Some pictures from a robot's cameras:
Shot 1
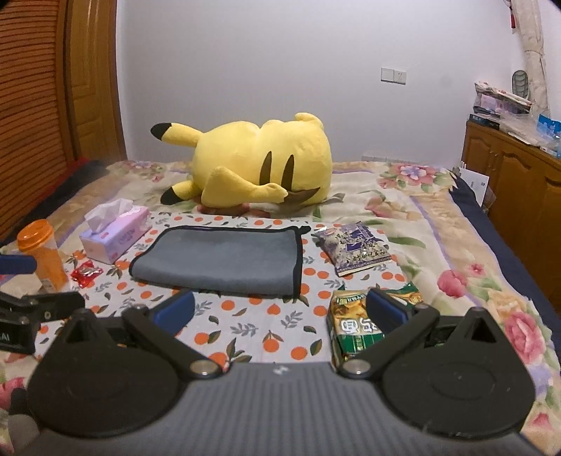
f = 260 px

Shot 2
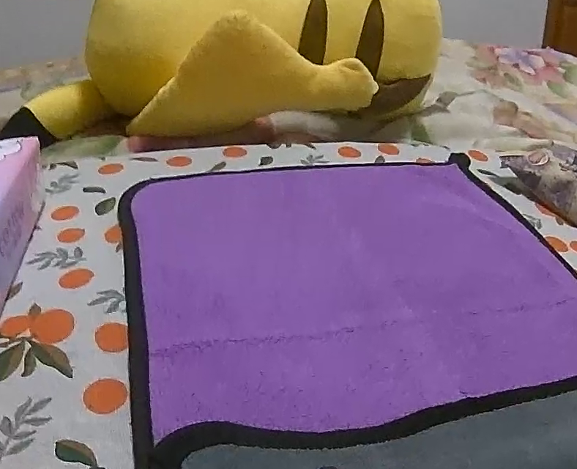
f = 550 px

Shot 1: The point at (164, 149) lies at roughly 176.9 cm from the camera.
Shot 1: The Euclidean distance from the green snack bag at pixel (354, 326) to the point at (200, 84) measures 176.1 cm.
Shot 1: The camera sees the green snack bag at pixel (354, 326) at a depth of 29.4 cm.
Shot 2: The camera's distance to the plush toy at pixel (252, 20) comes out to 43.3 cm.
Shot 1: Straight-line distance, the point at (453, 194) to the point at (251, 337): 82.8 cm.
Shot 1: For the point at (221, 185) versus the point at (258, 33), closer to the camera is the point at (221, 185).
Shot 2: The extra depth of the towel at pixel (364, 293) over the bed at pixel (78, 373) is 6.5 cm.
